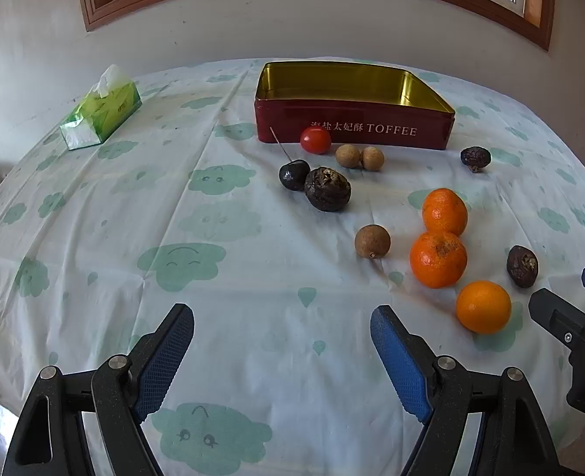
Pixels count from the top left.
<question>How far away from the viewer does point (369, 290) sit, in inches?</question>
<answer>7</answer>
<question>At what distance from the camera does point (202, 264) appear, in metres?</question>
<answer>0.18</answer>
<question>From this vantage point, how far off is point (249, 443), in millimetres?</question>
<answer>111</answer>
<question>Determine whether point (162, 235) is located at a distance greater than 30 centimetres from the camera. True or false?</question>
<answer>False</answer>
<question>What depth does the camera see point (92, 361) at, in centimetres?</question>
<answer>13</answer>
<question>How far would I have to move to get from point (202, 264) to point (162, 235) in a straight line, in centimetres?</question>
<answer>5</answer>
